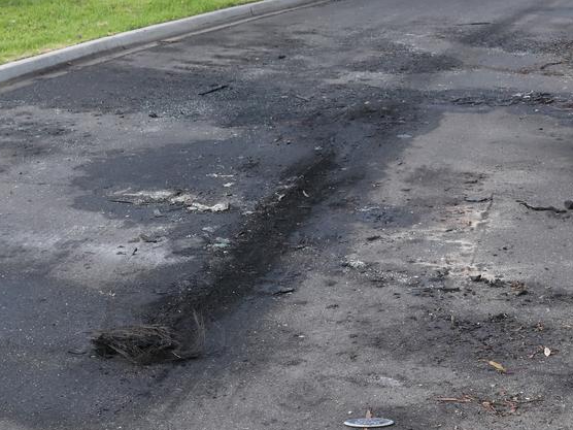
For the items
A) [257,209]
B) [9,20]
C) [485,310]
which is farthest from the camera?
[9,20]

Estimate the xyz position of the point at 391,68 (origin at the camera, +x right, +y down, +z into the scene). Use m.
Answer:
(1.35, -1.89, 13.04)

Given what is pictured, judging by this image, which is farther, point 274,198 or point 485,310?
point 274,198

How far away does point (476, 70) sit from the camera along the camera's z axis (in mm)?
12799

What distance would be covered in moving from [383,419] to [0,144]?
6097mm

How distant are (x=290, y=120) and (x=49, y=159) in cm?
261

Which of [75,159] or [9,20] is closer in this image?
[75,159]

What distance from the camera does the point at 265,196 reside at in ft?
26.4

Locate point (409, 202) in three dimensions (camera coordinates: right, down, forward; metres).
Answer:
(0.96, -0.10, 7.84)

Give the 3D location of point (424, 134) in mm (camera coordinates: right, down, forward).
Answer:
(1344, -786, 9847)

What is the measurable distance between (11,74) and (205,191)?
5237 millimetres

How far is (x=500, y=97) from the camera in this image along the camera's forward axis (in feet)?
37.1

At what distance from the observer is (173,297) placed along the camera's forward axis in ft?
20.1

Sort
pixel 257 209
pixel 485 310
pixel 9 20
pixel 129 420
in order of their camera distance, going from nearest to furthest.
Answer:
pixel 129 420 < pixel 485 310 < pixel 257 209 < pixel 9 20

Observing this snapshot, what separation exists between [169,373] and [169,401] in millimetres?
305

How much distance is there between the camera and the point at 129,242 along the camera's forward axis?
706cm

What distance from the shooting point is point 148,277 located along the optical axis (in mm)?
6430

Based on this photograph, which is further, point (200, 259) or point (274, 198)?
point (274, 198)

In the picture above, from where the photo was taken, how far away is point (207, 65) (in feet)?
43.7

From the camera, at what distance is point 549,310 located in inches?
231

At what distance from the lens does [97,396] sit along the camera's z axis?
4.99 metres

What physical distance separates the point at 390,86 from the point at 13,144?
4570 mm

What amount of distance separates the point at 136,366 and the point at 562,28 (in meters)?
12.5
